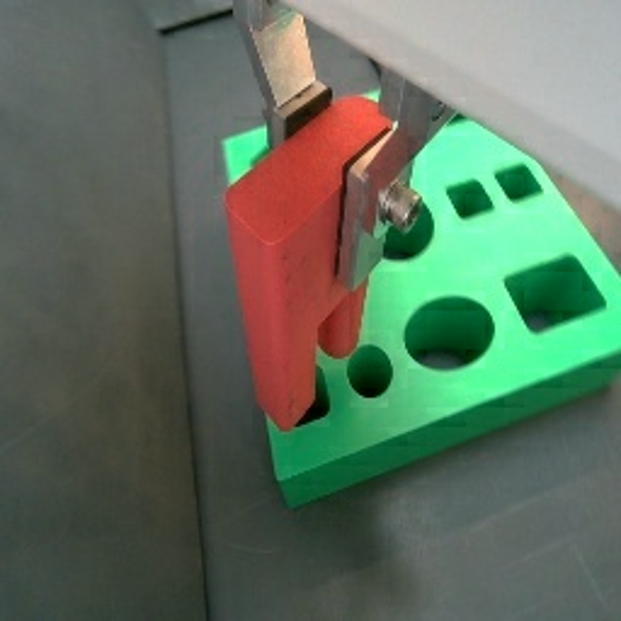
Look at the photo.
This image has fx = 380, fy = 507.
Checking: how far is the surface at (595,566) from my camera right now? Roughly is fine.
216 millimeters
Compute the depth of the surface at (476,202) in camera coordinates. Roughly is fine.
293 millimeters
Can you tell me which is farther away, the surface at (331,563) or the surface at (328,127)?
the surface at (331,563)
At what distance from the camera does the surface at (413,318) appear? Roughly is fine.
244 millimeters
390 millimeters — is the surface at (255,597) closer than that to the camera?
yes
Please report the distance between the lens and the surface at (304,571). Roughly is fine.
228 millimeters
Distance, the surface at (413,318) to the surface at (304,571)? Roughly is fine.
135 millimeters
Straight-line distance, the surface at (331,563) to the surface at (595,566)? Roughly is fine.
151 millimeters
